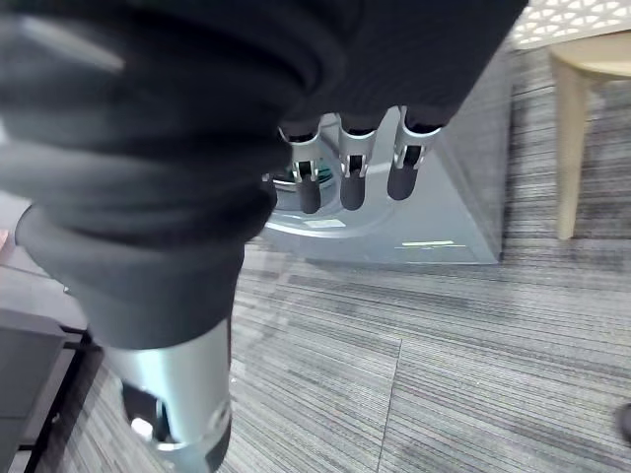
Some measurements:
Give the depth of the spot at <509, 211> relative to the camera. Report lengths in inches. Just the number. 22.7
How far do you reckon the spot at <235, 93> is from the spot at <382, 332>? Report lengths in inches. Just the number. 25.8
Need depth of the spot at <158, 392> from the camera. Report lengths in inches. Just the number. 2.9
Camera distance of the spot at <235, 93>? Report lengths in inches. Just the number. 1.9
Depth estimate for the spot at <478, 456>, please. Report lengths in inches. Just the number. 18.6
